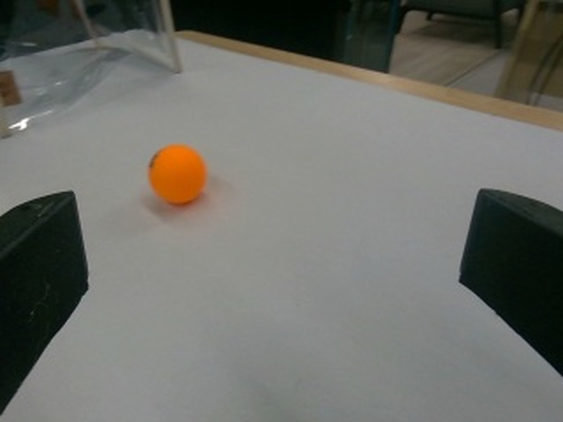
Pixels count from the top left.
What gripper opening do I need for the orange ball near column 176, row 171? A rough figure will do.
About 4 centimetres, judging by the image.
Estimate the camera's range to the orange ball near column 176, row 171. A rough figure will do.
Estimated at 25 centimetres.
